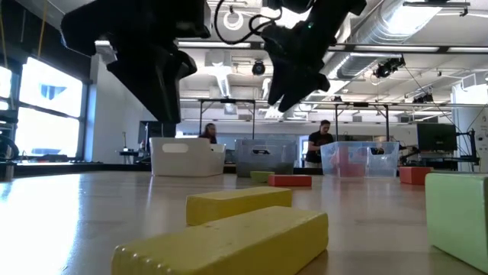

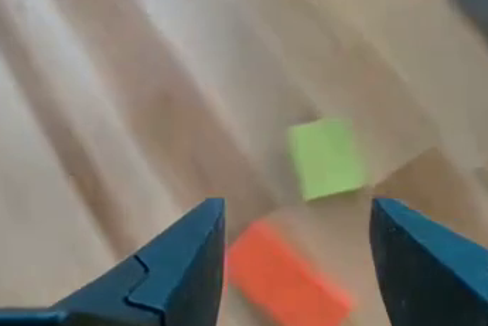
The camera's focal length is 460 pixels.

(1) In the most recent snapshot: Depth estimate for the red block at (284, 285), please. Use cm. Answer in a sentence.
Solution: From where the picture was taken, the red block at (284, 285) is about 21.4 cm away.
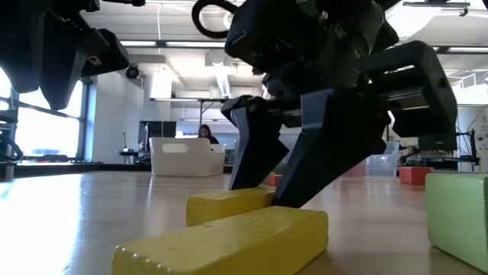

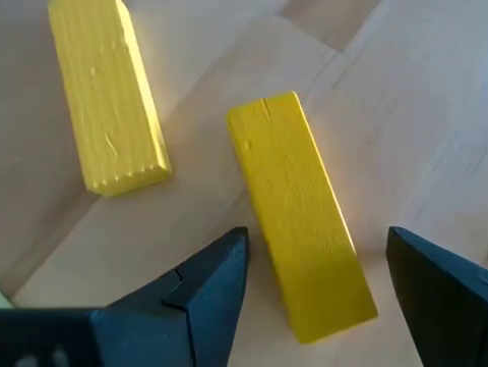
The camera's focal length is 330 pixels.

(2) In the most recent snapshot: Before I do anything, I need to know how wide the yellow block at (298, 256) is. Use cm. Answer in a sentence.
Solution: In reality, the yellow block at (298, 256) is 2.4 cm wide.
